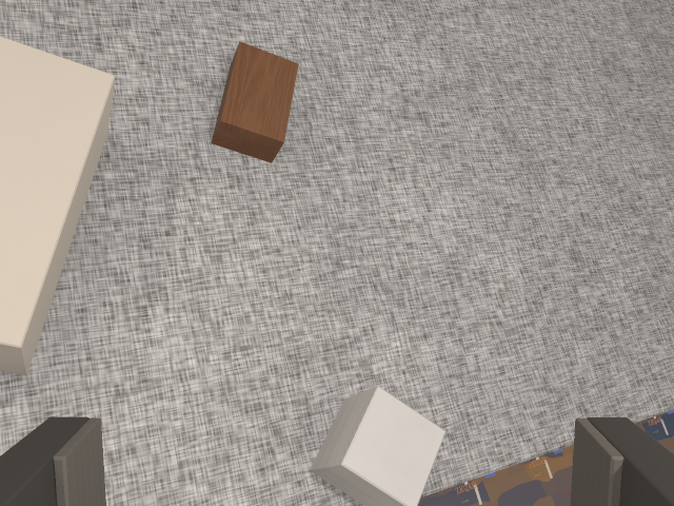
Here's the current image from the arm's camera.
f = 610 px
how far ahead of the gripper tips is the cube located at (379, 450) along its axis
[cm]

20.6cm

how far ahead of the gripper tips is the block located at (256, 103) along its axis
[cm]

31.9cm

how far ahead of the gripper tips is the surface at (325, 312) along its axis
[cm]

29.3cm

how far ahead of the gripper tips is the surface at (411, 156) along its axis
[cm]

39.5cm

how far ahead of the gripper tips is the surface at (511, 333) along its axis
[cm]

34.7cm

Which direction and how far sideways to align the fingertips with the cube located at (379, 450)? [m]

right 0.024m

